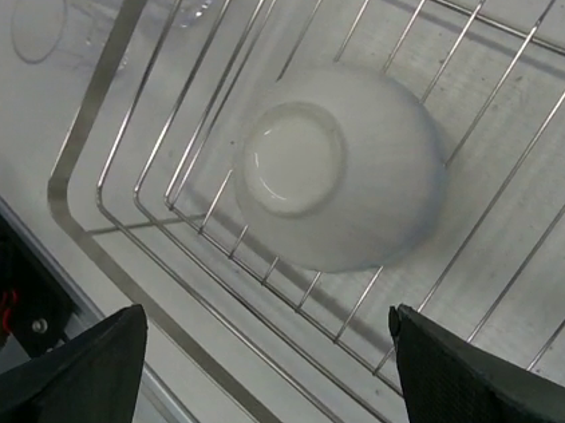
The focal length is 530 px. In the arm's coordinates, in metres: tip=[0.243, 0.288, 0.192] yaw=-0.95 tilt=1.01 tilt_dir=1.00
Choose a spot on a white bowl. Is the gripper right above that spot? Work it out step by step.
White bowl: pixel (338, 169)
Where the gripper would land: (430, 274)
Error right in the image ≈ -0.019 m
Error up in the image ≈ 0.051 m
Image right, in the arm's axes = (cos(yaw), sin(yaw)) = (cos(-0.95), sin(-0.95)) = (0.582, -0.813)
Image up, in the arm's axes = (-sin(yaw), cos(yaw)) = (0.813, 0.582)
Move = error right · image right + error up · image up = -0.019 · (0.582, -0.813) + 0.051 · (0.813, 0.582) = (0.030, 0.045) m
New position = tip + move = (0.243, 0.288) + (0.030, 0.045) = (0.273, 0.333) m
Distance to move = √(0.030² + 0.045²) = 0.054 m
Lined up (within 0.02 m)? 0.054 ≥ 0.02, so no
